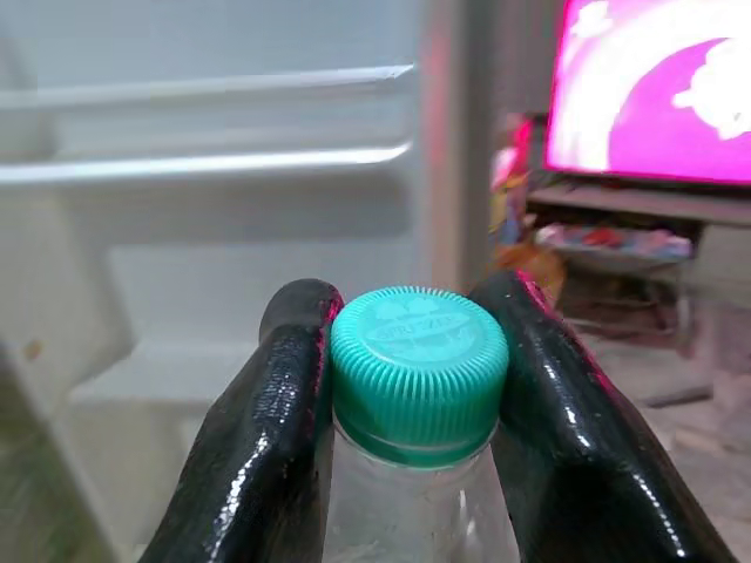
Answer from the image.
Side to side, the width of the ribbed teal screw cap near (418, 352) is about 1.0 in.
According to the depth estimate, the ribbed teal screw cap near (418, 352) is 2.9 in from the camera.
